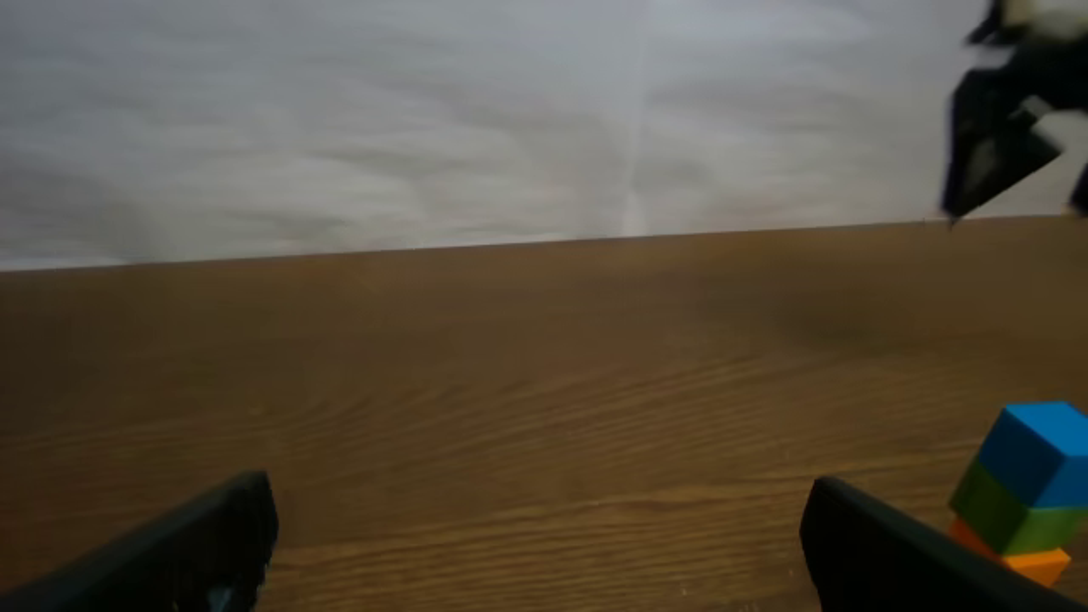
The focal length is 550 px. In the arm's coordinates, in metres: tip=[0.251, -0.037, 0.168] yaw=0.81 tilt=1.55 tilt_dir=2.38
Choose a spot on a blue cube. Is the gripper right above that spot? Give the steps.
Blue cube: pixel (1041, 449)
Where the gripper would land: below the image
Gap right in the image ~ 0.183 m
Gap up in the image ~ 0.097 m
Image right, in the arm's axes = (cos(yaw), sin(yaw)) = (cos(0.81), sin(0.81)) = (0.689, 0.724)
Image up, in the arm's axes = (-sin(yaw), cos(yaw)) = (-0.724, 0.689)
Move = gap right * image right + gap up * image up = 0.183 * (0.689, 0.724) + 0.097 * (-0.724, 0.689) = (0.056, 0.199) m
Goal = tip + move = (0.251, -0.037) + (0.056, 0.199) = (0.307, 0.162) m
Distance to move = sqrt(0.056**2 + 0.199**2) = 0.207 m
Lined up (within 0.02 m)? 0.207 >= 0.02, so no
